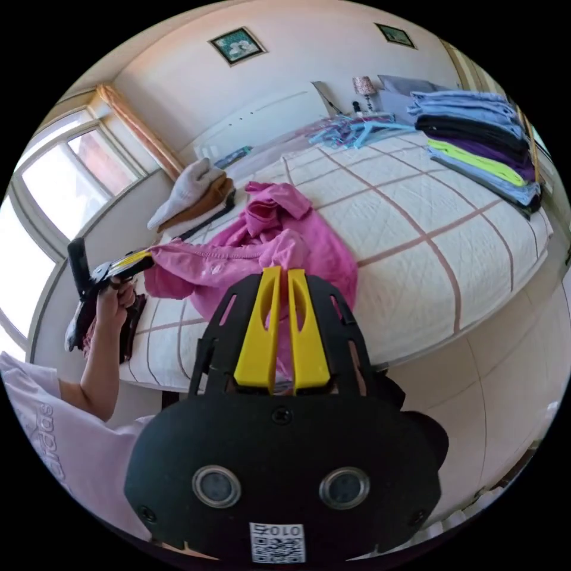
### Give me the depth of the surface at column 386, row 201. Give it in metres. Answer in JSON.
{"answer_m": 0.277}

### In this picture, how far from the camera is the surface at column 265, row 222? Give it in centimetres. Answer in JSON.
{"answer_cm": 31.3}

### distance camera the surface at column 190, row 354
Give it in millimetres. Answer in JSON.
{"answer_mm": 306}

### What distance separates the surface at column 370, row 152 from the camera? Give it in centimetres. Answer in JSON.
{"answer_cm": 41.9}

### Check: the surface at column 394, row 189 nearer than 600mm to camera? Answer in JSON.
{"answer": true}

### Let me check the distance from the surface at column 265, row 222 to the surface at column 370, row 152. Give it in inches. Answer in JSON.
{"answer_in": 20.0}

